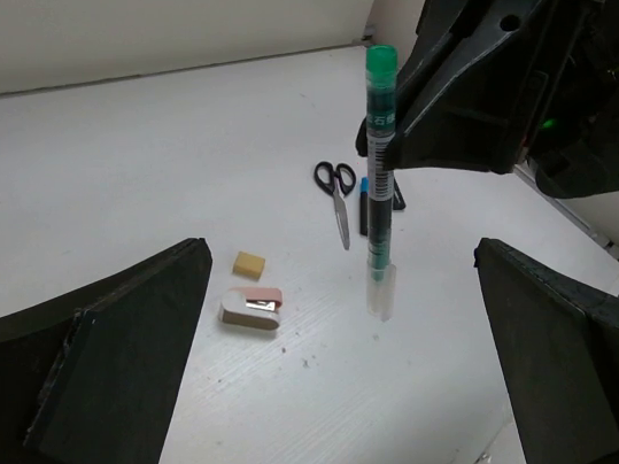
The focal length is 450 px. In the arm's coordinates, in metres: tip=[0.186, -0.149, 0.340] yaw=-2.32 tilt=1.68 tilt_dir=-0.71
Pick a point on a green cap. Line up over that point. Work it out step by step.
Green cap: at (381, 56)
Going straight down, the gripper lands: below the image
Gap right in the image ≈ -0.005 m
Gap up in the image ≈ 0.030 m
Image right, in the arm's axes = (cos(yaw), sin(yaw)) = (cos(-2.32), sin(-2.32)) = (-0.681, -0.732)
Image up, in the arm's axes = (-sin(yaw), cos(yaw)) = (0.732, -0.681)
Move = gap right · image right + gap up · image up = -0.005 · (-0.681, -0.732) + 0.030 · (0.732, -0.681) = (0.025, -0.017) m
Target = tip + move = (0.186, -0.149) + (0.025, -0.017) = (0.211, -0.166) m
Distance to move = √(0.025² + (-0.017)²) = 0.030 m
Already lined up (within 0.02 m)? 0.030 ≥ 0.02, so no
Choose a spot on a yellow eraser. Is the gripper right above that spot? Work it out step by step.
Yellow eraser: at (248, 265)
Going straight down, the gripper lands: below the image
Gap right in the image ≈ -0.027 m
Gap up in the image ≈ 0.219 m
Image right, in the arm's axes = (cos(yaw), sin(yaw)) = (cos(-2.32), sin(-2.32)) = (-0.681, -0.732)
Image up, in the arm's axes = (-sin(yaw), cos(yaw)) = (0.732, -0.681)
Move = gap right · image right + gap up · image up = -0.027 · (-0.681, -0.732) + 0.219 · (0.732, -0.681) = (0.179, -0.129) m
Target = tip + move = (0.186, -0.149) + (0.179, -0.129) = (0.365, -0.278) m
Distance to move = √(0.179² + (-0.129)²) = 0.221 m
Lined up (within 0.02 m)? 0.221 ≥ 0.02, so no
